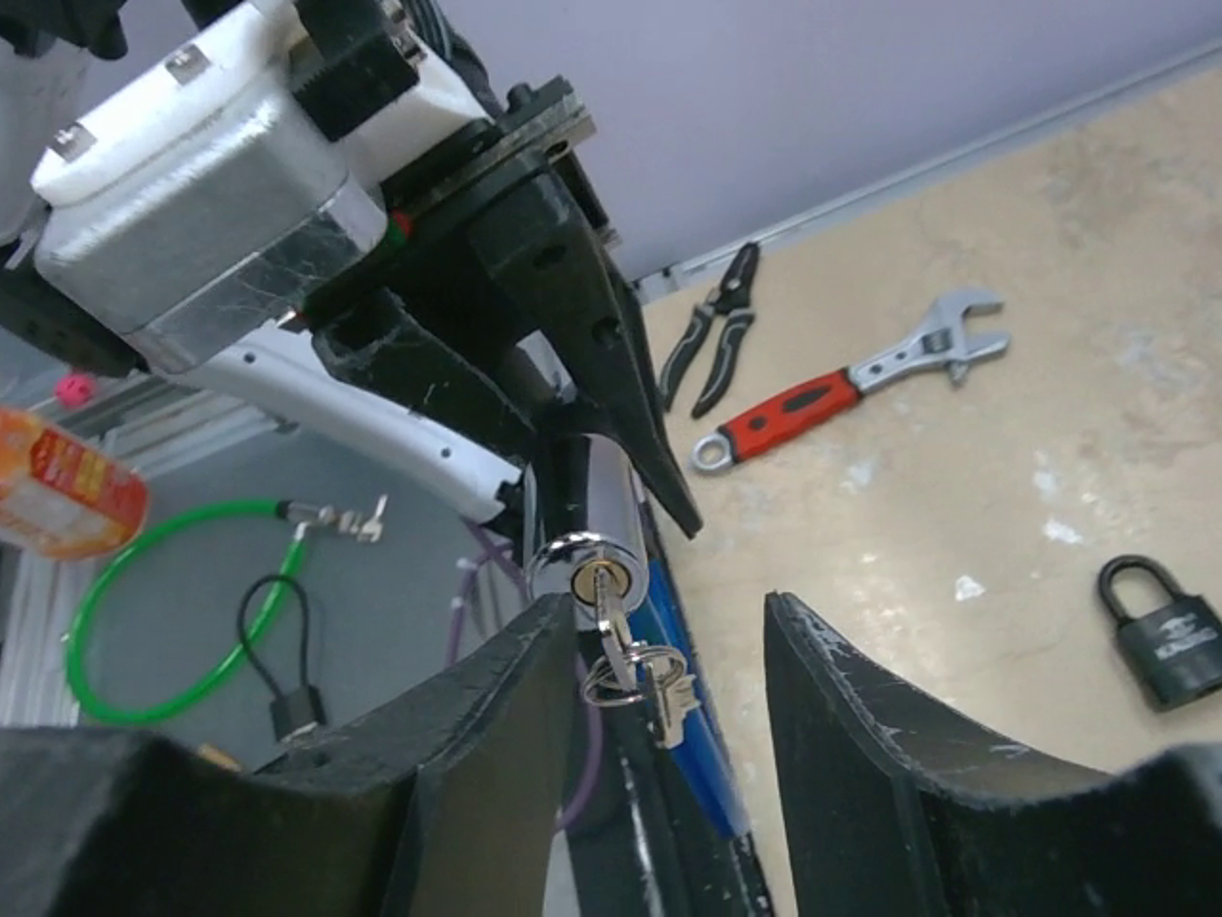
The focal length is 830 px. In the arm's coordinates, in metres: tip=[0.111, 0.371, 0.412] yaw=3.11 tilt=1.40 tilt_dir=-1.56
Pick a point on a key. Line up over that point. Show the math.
Key: pixel (615, 616)
Going straight down, the gripper lands at: (861, 883)
Offset right in the image ≈ -0.013 m
Offset up in the image ≈ 0.006 m
Image right, in the arm's axes = (cos(yaw), sin(yaw)) = (cos(3.11), sin(3.11)) = (-1.000, 0.032)
Image up, in the arm's axes = (-sin(yaw), cos(yaw)) = (-0.032, -1.000)
Move = offset right * image right + offset up * image up = -0.013 * (-1.000, 0.032) + 0.006 * (-0.032, -1.000) = (0.013, -0.006) m
Goal = tip + move = (0.111, 0.371) + (0.013, -0.006) = (0.124, 0.365) m
Distance to move = sqrt(0.013^2 + (-0.006)^2) = 0.014 m
Lined up before the move (within 0.02 m)? 0.014 < 0.02, so yes
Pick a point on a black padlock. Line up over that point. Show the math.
Black padlock: pixel (1179, 640)
Going straight down, the gripper lands at: (861, 883)
Offset right in the image ≈ 0.191 m
Offset up in the image ≈ 0.110 m
Image right, in the arm's axes = (cos(yaw), sin(yaw)) = (cos(3.11), sin(3.11)) = (-1.000, 0.032)
Image up, in the arm's axes = (-sin(yaw), cos(yaw)) = (-0.032, -1.000)
Move = offset right * image right + offset up * image up = 0.191 * (-1.000, 0.032) + 0.110 * (-0.032, -1.000) = (-0.195, -0.104) m
Goal = tip + move = (0.111, 0.371) + (-0.195, -0.104) = (-0.084, 0.267) m
Distance to move = sqrt((-0.195)^2 + (-0.104)^2) = 0.221 m
Lined up before the move (within 0.02 m)? 0.221 >= 0.02, so no
